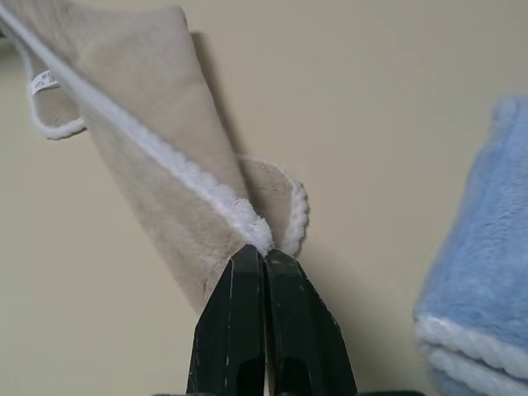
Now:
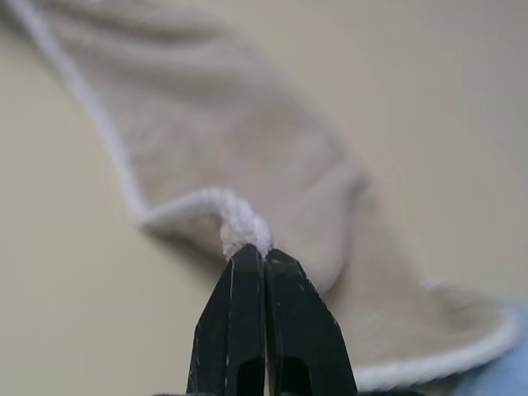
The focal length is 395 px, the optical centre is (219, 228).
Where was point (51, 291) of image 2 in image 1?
[89, 281]
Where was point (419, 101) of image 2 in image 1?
out of view
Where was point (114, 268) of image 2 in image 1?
[134, 242]
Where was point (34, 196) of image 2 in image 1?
[49, 212]
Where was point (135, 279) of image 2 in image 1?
[154, 244]
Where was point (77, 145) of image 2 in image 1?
[69, 155]
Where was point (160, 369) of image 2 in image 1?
[200, 307]
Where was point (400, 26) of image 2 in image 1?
out of view
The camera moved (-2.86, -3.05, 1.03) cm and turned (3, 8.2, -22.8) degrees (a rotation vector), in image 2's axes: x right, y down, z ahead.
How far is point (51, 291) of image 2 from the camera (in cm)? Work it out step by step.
Match in image 1: (89, 281)
Lens distortion: small
Corrected for the turn = (89, 281) rotated by (-3, -8.2, 22.8) degrees = (8, 236)
Parallax in y = 236 - 291 = -55 px
Pixels from centre = 236 - 228 = 8 px
Depth = (focal length * move down - pixels from centre * move ahead) / parallax = (395 * (-3.05) - 8 * 1.03) / (-55) = (-1204.75 - 8.24) / (-55) = -1212.99 / (-55) = 22.1 cm
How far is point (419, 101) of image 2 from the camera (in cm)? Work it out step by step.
Match in image 1: out of view, so can't triangulate
Depth by eye ~ 40.0 cm
